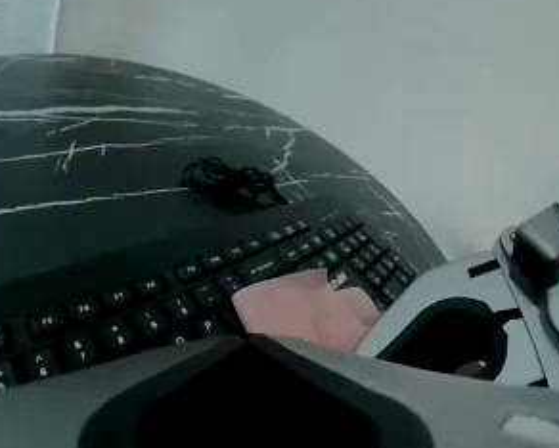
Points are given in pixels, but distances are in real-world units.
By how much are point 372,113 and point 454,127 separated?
8.51 inches

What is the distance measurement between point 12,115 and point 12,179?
11.7 cm

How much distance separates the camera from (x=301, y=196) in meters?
0.353

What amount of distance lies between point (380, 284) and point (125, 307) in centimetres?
20.7

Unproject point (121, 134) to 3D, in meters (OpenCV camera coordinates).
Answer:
(-0.179, -0.099, 0.287)

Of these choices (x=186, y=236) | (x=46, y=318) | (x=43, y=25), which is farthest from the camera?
(x=43, y=25)

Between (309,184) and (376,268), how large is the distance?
15.9cm

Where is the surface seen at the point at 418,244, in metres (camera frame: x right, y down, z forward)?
(0.195, 0.031, 0.393)

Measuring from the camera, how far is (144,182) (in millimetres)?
250

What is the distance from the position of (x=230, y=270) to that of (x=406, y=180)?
0.707 m

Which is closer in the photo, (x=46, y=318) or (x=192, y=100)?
(x=46, y=318)

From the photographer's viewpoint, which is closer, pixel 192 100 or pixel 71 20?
pixel 192 100

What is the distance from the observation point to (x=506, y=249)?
12.8 centimetres

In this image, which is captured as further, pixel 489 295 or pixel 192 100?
pixel 192 100

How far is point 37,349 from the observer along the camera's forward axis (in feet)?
0.333

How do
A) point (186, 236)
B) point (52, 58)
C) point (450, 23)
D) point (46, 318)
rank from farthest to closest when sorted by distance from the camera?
point (450, 23)
point (52, 58)
point (186, 236)
point (46, 318)

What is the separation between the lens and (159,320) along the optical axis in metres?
0.143

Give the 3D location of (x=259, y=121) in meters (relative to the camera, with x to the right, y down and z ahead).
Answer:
(-0.034, -0.183, 0.493)

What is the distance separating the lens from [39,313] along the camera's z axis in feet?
0.369

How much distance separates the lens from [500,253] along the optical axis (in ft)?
0.441

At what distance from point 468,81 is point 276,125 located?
507mm

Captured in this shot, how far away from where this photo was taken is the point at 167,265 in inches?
6.76

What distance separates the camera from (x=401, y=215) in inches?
17.45
